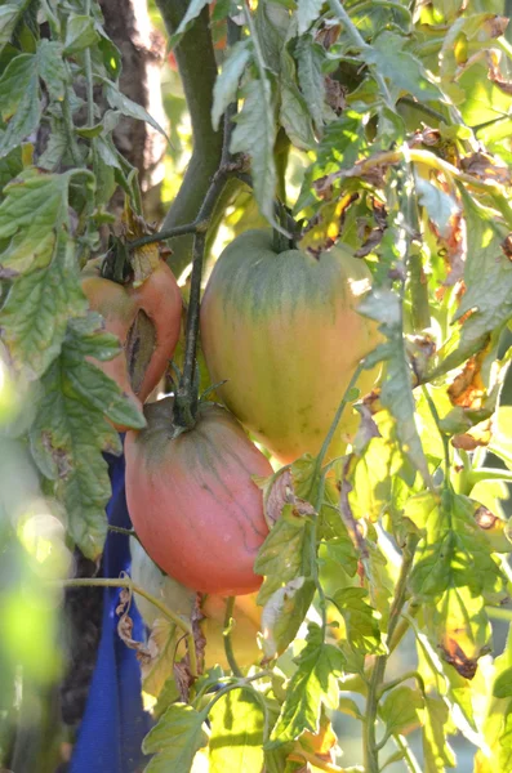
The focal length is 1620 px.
I want the one farther from the camera, the green stem at (148, 598) or the leaf at (80, 434). green stem
camera distance: the tomato stem at (228, 637) less than the point at (83, 36)? No
I'm wondering how far the leaf at (80, 434) is from the tomato stem at (228, 637). Give it in cm. A rough figure will do. Just the number. 19
Could you work out the distance between the green stem at (148, 598) and the tomato with cracked skin at (286, 342) in cm? A rough figure will do. Just the number. 16
how far is it the point at (83, 36) to the twig at (382, 661)
Give it in cm. A rough figure will do. Just the number. 33
Camera distance of the twig at (382, 661) in cm? A rough figure will do. Just the number. 77
